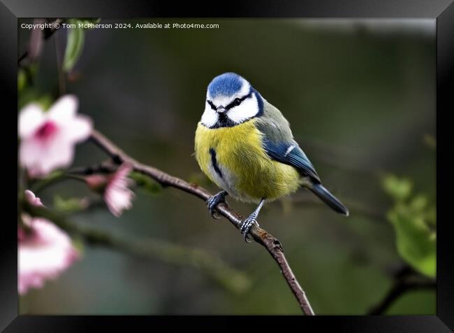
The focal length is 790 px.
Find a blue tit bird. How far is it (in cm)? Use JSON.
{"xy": [251, 150], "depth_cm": 39.9}
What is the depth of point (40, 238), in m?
0.33
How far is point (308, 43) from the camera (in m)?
0.48
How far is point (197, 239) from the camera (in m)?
0.49
